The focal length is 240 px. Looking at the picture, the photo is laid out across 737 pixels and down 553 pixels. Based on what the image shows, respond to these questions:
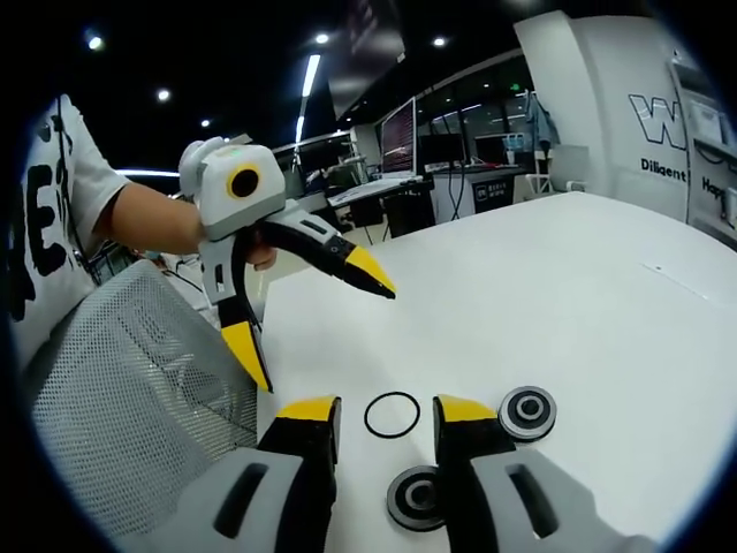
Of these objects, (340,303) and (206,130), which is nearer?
(340,303)

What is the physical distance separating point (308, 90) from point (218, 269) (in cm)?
360.6

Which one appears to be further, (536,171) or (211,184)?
(536,171)

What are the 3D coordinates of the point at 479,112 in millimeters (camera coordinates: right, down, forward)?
(1598, -2741, 2937)

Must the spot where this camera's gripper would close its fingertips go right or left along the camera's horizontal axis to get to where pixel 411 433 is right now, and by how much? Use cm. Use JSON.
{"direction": "right", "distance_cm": 1.9}

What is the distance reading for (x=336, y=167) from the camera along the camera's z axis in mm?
3380

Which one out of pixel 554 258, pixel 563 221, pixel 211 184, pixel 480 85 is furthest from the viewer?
pixel 480 85

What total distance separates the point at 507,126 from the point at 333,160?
106.40 inches

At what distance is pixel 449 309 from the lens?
0.899ft

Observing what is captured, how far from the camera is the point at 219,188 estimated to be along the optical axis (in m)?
0.14

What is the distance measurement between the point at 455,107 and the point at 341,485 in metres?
4.63

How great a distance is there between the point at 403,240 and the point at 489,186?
1.76 meters

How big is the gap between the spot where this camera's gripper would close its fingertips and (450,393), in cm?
7.6

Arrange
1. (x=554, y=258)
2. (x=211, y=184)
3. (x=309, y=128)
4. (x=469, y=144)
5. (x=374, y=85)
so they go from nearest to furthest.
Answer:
(x=211, y=184), (x=554, y=258), (x=374, y=85), (x=469, y=144), (x=309, y=128)

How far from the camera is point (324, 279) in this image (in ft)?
1.43

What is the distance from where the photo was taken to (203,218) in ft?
0.47

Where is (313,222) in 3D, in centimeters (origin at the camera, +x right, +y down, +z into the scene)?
(-5.7, -5.3, 20.2)

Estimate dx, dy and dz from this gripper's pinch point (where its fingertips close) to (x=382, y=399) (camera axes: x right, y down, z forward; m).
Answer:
(-0.001, 0.032, 0.060)

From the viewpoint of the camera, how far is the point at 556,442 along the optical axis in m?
0.10

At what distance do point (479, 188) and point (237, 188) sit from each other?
206.9cm

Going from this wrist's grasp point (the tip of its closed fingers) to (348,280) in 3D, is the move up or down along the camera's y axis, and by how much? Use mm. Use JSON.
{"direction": "up", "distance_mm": 65}

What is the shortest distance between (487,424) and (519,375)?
0.397 feet

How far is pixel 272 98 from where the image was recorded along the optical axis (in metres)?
2.70

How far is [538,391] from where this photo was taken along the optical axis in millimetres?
131

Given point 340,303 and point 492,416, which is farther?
point 340,303

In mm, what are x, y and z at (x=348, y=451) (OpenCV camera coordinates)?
(-22, 120, 146)

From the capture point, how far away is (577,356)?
0.519ft
